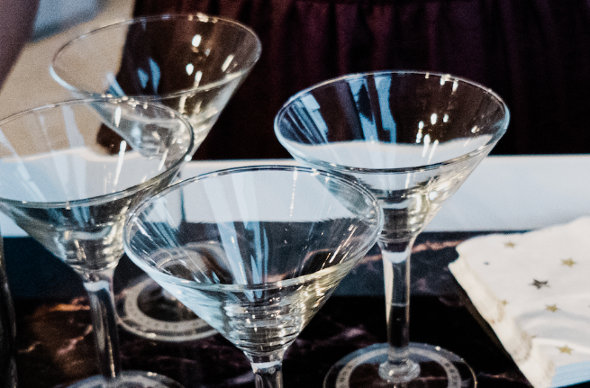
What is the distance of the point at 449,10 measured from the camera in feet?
3.30

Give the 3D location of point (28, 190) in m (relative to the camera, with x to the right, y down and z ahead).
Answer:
(-0.16, 0.00, 0.75)

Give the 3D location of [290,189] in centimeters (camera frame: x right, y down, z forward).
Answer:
(0, 0, 68)

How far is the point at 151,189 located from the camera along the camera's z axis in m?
0.70

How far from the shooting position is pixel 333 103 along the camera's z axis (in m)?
0.79

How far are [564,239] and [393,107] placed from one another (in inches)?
6.4

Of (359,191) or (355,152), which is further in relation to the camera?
(355,152)

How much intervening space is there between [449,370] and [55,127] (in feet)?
0.94

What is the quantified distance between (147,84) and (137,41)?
0.04 meters

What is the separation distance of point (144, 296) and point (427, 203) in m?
0.24

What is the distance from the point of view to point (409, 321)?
80 centimetres

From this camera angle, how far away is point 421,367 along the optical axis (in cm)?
75

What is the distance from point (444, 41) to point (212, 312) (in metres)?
0.47

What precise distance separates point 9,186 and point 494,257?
0.32 meters

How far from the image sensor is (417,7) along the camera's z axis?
39.6 inches

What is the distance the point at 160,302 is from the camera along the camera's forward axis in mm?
845

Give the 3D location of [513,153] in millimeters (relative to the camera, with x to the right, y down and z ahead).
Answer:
(186, -35, 1064)

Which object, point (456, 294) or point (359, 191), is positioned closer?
point (359, 191)

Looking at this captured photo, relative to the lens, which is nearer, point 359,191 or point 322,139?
point 359,191

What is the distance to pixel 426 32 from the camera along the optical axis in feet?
3.30

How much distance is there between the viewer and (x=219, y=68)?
35.6 inches
